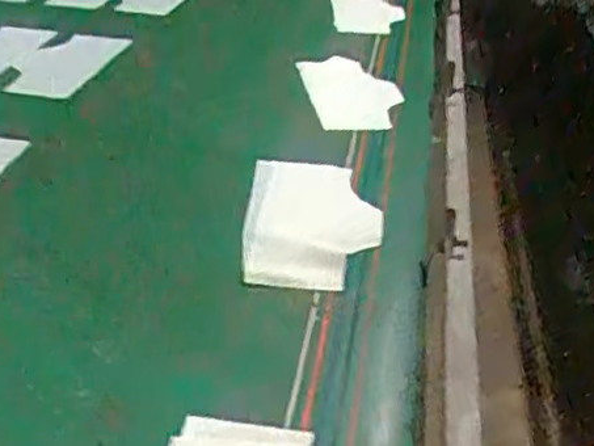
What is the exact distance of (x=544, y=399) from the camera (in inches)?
69.47

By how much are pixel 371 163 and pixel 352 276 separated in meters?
0.32

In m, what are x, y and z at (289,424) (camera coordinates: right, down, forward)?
(-0.008, 0.194, 0.765)

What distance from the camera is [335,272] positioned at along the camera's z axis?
39.36 inches

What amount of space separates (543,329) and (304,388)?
1.13m

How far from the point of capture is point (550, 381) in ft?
5.85

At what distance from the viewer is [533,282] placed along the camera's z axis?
1.83m

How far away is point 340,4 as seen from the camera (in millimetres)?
2436

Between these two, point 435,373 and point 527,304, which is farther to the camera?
point 527,304

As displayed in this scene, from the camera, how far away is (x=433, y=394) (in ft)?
2.86

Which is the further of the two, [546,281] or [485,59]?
[485,59]

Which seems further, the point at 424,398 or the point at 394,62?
the point at 394,62

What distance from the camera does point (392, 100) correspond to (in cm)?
180.7

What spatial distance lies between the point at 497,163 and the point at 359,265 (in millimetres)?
948

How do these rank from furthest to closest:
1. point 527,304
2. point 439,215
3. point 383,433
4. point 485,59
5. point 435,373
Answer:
point 485,59 > point 527,304 > point 439,215 > point 435,373 > point 383,433

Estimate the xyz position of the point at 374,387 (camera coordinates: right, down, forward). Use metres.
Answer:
(0.083, 0.176, 0.847)

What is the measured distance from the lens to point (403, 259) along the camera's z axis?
108.7cm

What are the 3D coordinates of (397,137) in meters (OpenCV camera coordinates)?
(0.177, -0.151, 1.393)

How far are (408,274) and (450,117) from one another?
2.032 ft

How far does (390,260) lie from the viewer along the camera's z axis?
105.2 cm

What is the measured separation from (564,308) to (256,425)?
1.26m

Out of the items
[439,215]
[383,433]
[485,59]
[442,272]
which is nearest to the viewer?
[383,433]

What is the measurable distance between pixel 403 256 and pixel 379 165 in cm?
23.8
